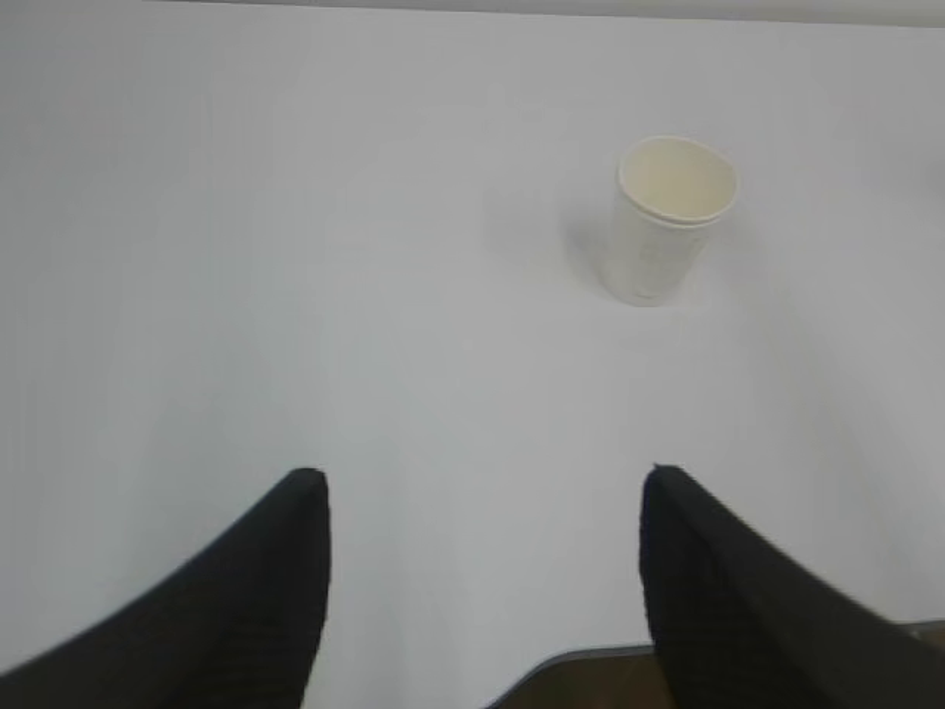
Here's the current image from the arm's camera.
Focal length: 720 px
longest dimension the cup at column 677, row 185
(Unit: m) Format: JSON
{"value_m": 0.104}
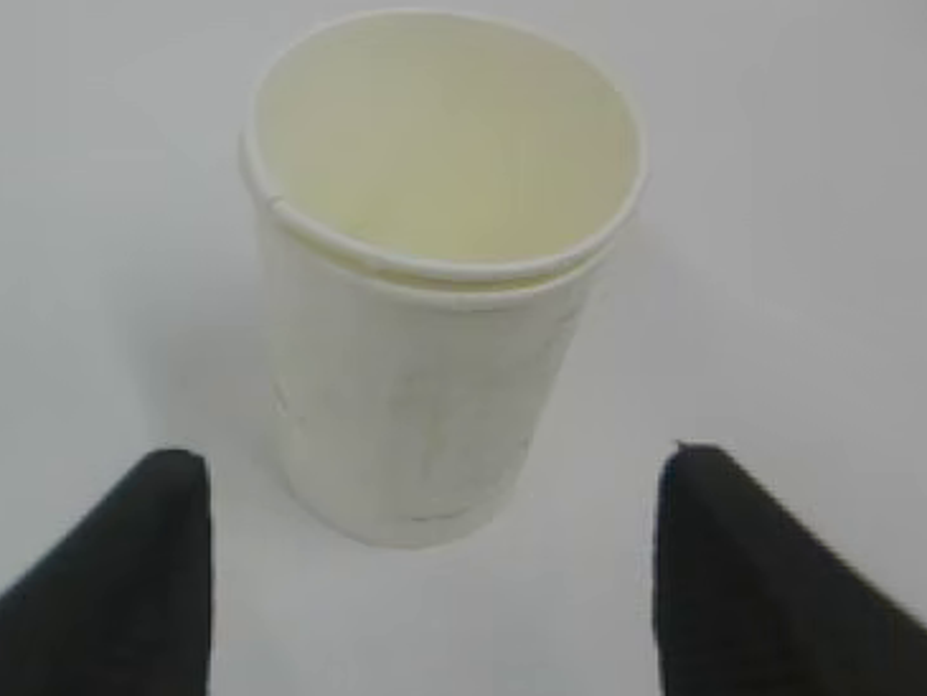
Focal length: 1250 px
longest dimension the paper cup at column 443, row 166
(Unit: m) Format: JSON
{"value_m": 0.103}
